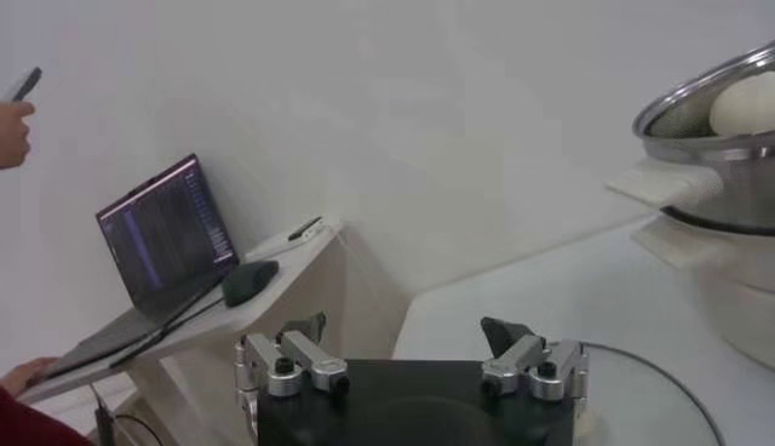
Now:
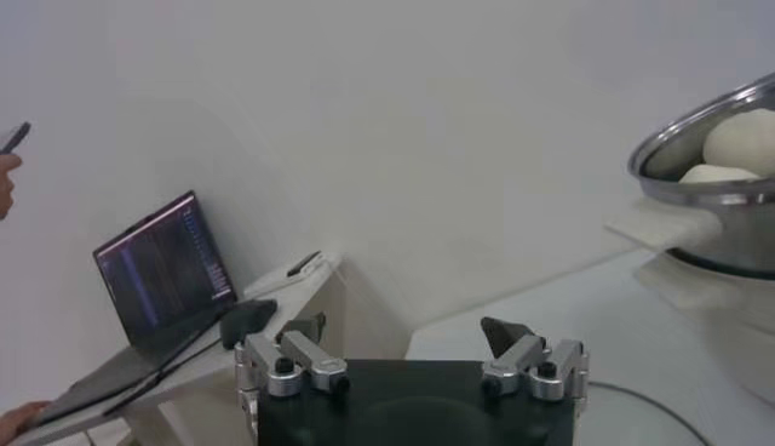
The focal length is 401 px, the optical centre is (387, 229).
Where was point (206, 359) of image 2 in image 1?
[208, 316]
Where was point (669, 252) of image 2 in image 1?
[669, 213]
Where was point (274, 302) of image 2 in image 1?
[275, 263]
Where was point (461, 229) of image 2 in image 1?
[463, 196]
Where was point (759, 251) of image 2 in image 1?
[758, 207]
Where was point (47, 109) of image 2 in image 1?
[45, 67]
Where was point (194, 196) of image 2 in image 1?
[196, 160]
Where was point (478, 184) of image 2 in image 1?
[481, 151]
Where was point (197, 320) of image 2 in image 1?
[200, 282]
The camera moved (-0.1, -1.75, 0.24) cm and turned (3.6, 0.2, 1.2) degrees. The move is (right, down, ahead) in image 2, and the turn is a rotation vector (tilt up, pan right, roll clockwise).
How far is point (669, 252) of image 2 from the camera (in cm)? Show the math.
Match in image 1: (669, 213)
Lens distortion: small
With the camera's turn undone = (669, 213) rotated by (-3.6, -0.2, -1.2) degrees = (667, 232)
Parallax in y = 232 - 252 = -20 px
Pixels from centre = 232 - 229 = 3 px
Depth = (focal length * move down - pixels from centre * move ahead) / parallax = (401 * (-1.75) - 3 * 0.24) / (-20) = (-701.75 - 0.72) / (-20) = -702.47 / (-20) = 35.1 cm
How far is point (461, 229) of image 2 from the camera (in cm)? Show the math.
Match in image 1: (463, 196)
Lens distortion: small
With the camera's turn undone = (463, 196) rotated by (-3.6, -0.2, -1.2) degrees = (461, 220)
Parallax in y = 220 - 229 = -9 px, too small to triangulate
Depth by eye ≈ 72.7 cm
